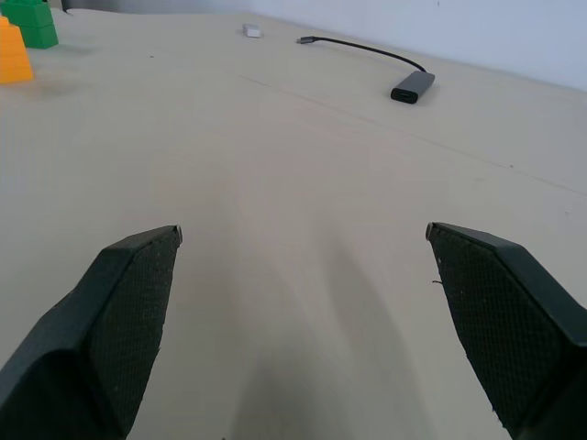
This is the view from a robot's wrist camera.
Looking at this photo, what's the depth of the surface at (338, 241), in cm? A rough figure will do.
Looking through the camera, the surface at (338, 241) is about 17 cm away.
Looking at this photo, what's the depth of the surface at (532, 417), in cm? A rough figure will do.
Looking through the camera, the surface at (532, 417) is about 6 cm away.
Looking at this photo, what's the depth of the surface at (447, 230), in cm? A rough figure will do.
Looking through the camera, the surface at (447, 230) is about 9 cm away.
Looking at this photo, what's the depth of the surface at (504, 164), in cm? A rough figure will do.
Looking through the camera, the surface at (504, 164) is about 26 cm away.
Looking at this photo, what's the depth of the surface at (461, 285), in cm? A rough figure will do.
Looking through the camera, the surface at (461, 285) is about 8 cm away.
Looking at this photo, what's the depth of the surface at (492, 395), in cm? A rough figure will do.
Looking through the camera, the surface at (492, 395) is about 7 cm away.
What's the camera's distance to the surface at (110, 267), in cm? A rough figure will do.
In camera coordinates, the surface at (110, 267) has a depth of 7 cm.
